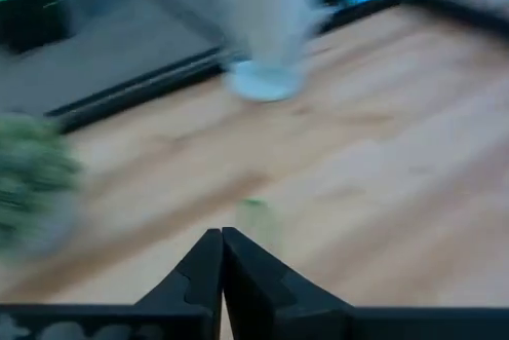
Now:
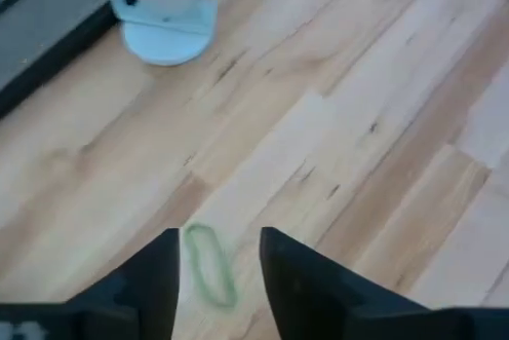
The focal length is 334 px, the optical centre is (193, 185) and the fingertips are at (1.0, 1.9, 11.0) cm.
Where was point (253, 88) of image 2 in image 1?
[321, 126]
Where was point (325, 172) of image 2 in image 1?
[368, 190]
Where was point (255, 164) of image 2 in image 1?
[310, 173]
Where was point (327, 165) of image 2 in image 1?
[371, 186]
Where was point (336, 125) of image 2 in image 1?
[386, 162]
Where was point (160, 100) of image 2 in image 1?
[244, 120]
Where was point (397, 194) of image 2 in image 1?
[430, 218]
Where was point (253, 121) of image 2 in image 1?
[316, 146]
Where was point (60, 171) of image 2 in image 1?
[156, 148]
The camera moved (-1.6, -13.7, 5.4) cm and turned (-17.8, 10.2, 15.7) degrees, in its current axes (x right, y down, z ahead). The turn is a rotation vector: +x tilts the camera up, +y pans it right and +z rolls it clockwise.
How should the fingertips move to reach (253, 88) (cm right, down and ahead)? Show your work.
In image 1: (321, 126)
Lens distortion: small
Without the rotation = (321, 126) rotated by (17.8, -10.2, -15.7) degrees = (232, -13)
Shift in y = -13 − 88 = -101 px
Pixels from centre = -13 − 185 = -198 px
Depth = (focal length × move down − pixels from centre × move ahead) / shift = (334 × (-13.7) − (-198) × 5.4) / (-101) = (-4575.8 − (-1069.2)) / (-101) = -3506.6 / (-101) = 34.7 cm
Right of the camera = (x − centre x) × depth / focal length = (253 − 193) × 34.7 / 334 = 6.2 cm
Down from the camera = (y − centre y) × depth / focal length = (88 − 185) × 34.7 / 334 = -10.1 cm
From the fingertips = (right, down, depth) − fingertips = (6.2, -10.1, 34.7) − (1.0, 1.9, 11.0) = (5.2, -12.0, 23.7) cm
Between the fingers? no
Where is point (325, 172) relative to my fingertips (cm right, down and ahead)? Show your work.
In image 1: (368, 190)
Lens distortion: small
Without the rotation = (368, 190) rotated by (17.8, -10.2, -15.7) degrees = (288, 48)
Shift in y = 48 − 172 = -124 px
Pixels from centre = 48 − 185 = -137 px
Depth = (focal length × move down − pixels from centre × move ahead) / shift = (334 × (-13.7) − (-137) × 5.4) / (-124) = (-4575.8 − (-739.8)) / (-124) = -3836 / (-124) = 30.9 cm
Right of the camera = (x − centre x) × depth / focal length = (325 − 193) × 30.9 / 334 = 12.2 cm
Down from the camera = (y − centre y) × depth / focal length = (172 − 185) × 30.9 / 334 = -1.2 cm
From the fingertips = (right, down, depth) − fingertips = (12.2, -1.2, 30.9) − (1.0, 1.9, 11.0) = (11.2, -3.1, 19.9) cm
Between the fingers? no
